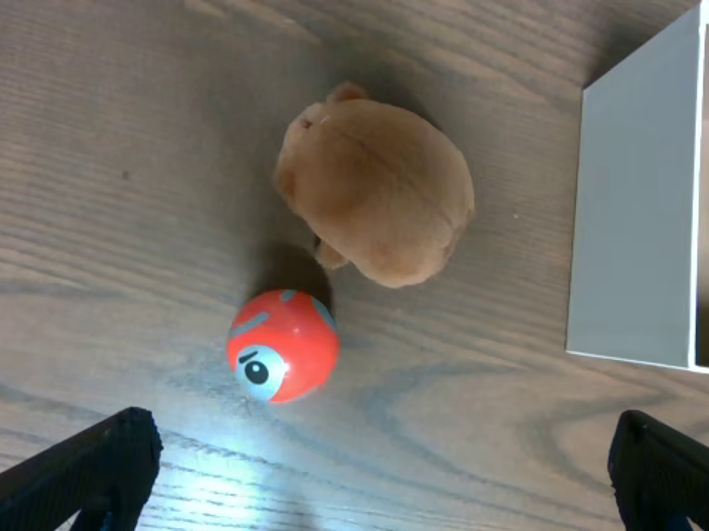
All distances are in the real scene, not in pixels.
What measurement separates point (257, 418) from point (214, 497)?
5.0 cm

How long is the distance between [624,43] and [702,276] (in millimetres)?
179

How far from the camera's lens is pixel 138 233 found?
28.4 cm

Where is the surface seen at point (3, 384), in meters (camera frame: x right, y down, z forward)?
(-0.191, 0.065, 0.268)

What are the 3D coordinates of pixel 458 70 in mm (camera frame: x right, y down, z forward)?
(71, -133, 321)

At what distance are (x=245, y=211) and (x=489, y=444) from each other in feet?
0.689

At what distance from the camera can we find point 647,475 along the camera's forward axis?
0.260 ft

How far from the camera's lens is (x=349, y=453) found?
0.943 feet

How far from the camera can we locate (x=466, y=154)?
1.037 feet

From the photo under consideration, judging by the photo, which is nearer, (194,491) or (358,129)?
(358,129)

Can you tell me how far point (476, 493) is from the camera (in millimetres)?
295

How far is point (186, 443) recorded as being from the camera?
277 millimetres

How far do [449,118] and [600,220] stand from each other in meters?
0.116

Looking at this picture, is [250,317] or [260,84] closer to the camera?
[250,317]

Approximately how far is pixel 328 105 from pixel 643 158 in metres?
0.176

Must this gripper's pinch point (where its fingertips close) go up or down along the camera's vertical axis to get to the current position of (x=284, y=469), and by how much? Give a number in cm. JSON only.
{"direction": "down", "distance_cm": 8.6}

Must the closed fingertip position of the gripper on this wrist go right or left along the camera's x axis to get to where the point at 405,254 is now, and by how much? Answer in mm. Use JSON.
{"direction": "right", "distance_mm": 22}

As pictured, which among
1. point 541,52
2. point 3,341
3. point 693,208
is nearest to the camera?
point 693,208

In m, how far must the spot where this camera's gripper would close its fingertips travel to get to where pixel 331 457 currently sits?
0.208

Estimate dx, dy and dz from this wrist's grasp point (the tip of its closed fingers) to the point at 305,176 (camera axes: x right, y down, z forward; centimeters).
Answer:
(-2.8, -7.8, 14.2)

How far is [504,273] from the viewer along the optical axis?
1.022ft

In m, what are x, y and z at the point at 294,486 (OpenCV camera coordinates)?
(-0.035, 0.129, 0.282)

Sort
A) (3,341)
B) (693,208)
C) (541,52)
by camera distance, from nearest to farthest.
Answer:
1. (693,208)
2. (3,341)
3. (541,52)

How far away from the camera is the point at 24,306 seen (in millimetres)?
273

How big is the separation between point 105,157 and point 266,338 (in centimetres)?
15.3

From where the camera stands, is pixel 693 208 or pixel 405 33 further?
pixel 405 33

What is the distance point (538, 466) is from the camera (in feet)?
0.990
